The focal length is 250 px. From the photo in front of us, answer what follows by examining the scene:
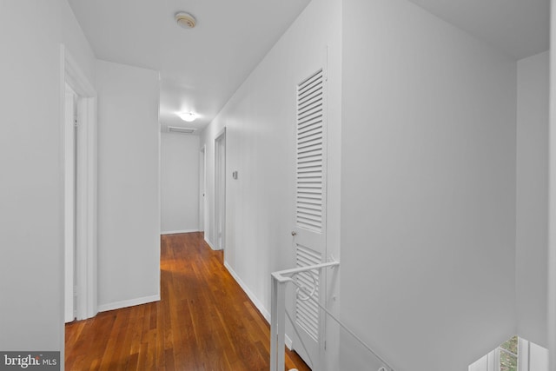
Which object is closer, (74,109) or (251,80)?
(74,109)

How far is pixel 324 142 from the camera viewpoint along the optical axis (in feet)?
5.24

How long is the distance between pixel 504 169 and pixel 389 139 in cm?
161

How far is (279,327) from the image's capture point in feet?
4.00

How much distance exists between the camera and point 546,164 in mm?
2338

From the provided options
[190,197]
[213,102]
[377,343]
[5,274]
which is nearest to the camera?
[5,274]

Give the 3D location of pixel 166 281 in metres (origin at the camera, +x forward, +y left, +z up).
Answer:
(3.27, 1.44, -1.24)

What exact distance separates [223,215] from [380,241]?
3.03 meters

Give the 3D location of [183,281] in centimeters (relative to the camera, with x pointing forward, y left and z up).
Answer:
(330, 123, -124)

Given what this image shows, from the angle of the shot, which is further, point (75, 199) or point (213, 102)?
point (213, 102)

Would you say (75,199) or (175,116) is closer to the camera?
(75,199)

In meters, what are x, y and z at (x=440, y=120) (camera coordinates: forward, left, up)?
(1.93, -1.23, 0.49)

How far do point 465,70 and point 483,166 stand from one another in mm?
833

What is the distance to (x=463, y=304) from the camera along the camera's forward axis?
212 centimetres

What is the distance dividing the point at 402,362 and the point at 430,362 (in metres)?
0.34

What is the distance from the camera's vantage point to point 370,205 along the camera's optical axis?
1583mm

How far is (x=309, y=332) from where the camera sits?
1.75m

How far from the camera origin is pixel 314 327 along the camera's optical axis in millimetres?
1705

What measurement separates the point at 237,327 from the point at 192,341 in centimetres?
39

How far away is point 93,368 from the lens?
5.74ft

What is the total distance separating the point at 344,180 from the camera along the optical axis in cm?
148

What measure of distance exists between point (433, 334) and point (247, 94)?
9.59 feet

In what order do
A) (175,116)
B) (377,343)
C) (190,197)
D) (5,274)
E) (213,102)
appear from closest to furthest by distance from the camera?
(5,274) → (377,343) → (213,102) → (175,116) → (190,197)
